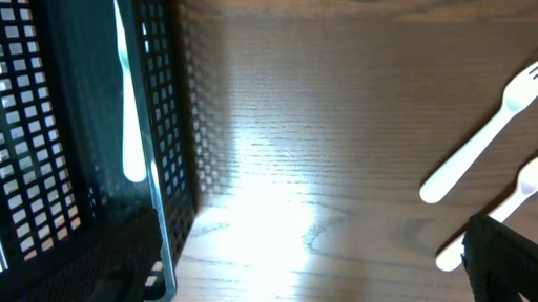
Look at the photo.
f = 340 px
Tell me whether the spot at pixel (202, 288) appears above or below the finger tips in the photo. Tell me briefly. The spot at pixel (202, 288) appears below the finger tips in the photo.
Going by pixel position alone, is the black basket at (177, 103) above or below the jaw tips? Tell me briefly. The black basket at (177, 103) appears above the jaw tips in the image.
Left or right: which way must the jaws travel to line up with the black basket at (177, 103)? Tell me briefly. Hmm, left.
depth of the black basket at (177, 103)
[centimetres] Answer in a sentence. The depth is 28.4 centimeters.
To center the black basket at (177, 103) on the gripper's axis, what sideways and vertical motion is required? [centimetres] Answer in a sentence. The gripper should go 11.1 centimeters to the left and 4.1 centimeters down.
